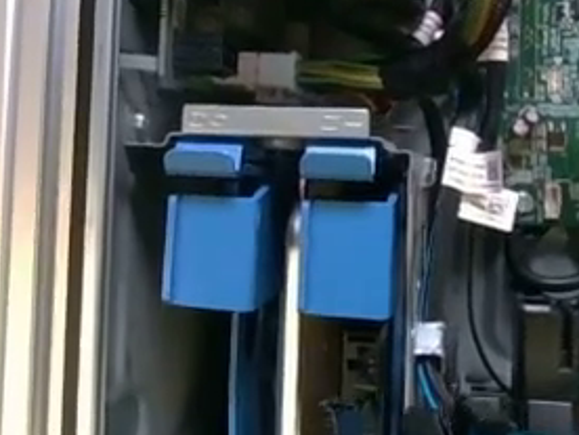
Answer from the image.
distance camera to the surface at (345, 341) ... 19.7 cm
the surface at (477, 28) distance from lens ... 24.4 cm
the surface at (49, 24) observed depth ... 37.6 cm
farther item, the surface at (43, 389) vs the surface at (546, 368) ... the surface at (43, 389)
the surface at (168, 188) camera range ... 19.8 cm
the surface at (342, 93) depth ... 26.2 cm
